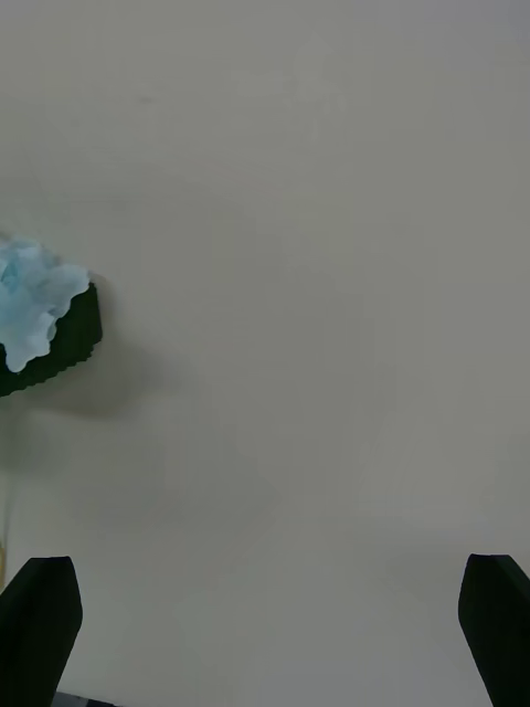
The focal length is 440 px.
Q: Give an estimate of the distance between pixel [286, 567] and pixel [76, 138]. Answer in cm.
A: approx. 29.2cm
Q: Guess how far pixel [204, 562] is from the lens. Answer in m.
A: approx. 0.295m
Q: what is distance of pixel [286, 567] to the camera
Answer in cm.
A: approx. 28.0cm
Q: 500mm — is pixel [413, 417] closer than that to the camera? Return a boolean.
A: true
